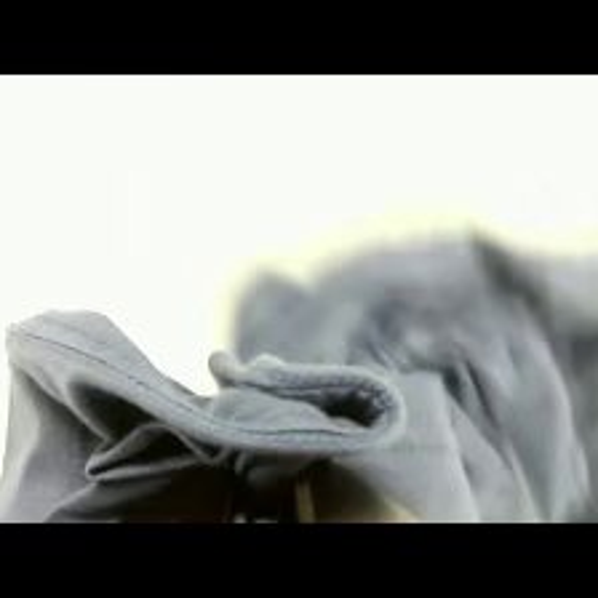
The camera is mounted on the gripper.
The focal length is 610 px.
The distance between the lens and the spot at column 409, row 166 is 376 millimeters.
